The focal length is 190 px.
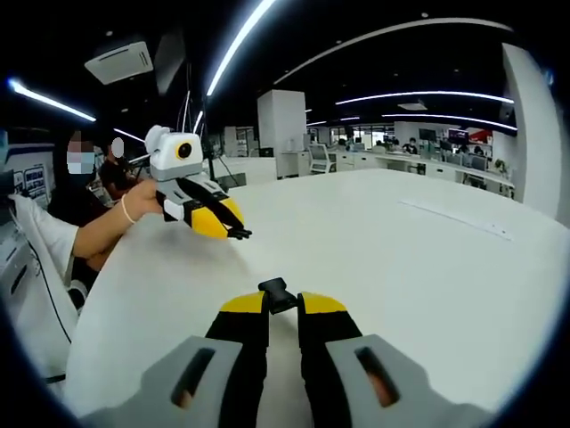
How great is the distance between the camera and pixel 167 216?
10.41 inches

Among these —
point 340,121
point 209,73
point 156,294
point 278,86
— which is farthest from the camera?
point 340,121

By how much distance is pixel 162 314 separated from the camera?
0.127 metres

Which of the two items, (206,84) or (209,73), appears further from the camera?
(206,84)

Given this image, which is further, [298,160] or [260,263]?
[298,160]

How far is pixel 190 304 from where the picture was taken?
0.473 ft

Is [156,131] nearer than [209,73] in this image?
Yes

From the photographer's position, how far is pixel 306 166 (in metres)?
3.831

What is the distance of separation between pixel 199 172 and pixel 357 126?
5930mm

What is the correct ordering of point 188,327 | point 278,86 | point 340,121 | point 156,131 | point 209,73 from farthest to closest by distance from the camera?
1. point 340,121
2. point 278,86
3. point 209,73
4. point 156,131
5. point 188,327

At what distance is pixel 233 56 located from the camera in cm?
236.4

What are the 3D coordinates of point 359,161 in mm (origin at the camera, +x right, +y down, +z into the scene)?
(1104, -754, 2554)

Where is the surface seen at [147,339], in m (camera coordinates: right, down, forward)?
(-0.113, 0.104, 0.097)

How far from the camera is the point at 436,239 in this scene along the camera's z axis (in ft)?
0.687

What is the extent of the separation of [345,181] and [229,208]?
500mm

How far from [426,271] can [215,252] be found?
0.846 feet

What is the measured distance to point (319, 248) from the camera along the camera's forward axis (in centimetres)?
23.0

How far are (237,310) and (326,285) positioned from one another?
104 millimetres

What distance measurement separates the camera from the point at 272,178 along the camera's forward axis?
86.84 inches

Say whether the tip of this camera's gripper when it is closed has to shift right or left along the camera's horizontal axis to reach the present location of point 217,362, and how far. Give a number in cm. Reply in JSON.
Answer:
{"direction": "left", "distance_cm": 3.4}

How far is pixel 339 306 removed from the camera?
0.091 m

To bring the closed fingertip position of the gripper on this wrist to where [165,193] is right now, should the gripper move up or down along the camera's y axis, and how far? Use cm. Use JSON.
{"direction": "up", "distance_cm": 8.2}

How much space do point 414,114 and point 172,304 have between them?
6.501 m

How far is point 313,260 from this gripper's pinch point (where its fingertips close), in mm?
81

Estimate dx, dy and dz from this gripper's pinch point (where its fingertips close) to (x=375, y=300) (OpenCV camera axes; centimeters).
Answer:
(6.7, 2.0, 0.9)

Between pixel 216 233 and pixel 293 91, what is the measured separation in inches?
213.13

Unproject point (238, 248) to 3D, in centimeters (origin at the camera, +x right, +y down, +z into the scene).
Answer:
(-6.2, 4.7, 24.3)
